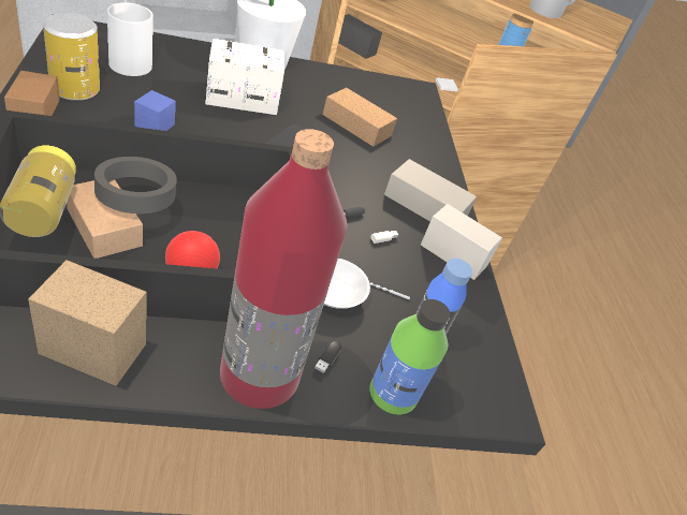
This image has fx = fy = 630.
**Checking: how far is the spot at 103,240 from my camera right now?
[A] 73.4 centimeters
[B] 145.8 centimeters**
A

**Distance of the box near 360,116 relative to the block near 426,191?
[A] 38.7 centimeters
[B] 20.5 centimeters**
B

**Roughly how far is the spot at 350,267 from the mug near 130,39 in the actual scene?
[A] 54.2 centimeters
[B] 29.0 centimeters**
A

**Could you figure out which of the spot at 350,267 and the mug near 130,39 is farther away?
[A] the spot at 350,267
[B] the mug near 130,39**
B

